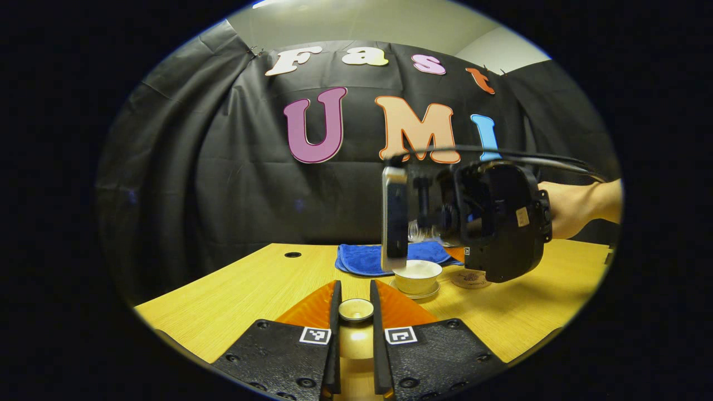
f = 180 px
> Please compare the spot at (257, 264) and the spot at (247, 128) and say which is nearer to the camera.
The spot at (257, 264)
> What is the distance between the spot at (308, 217) and the spot at (247, 128), measured point to point?
51.4 centimeters
> Of the spot at (292, 183) and the spot at (332, 132), which sits deeper in the scene?
The spot at (292, 183)
> the spot at (208, 172) further than 34 centimeters from cam
Yep
> distance the spot at (257, 264) and the spot at (292, 183)
34.9 centimeters
> The spot at (389, 281) — depth?
32.1 centimeters
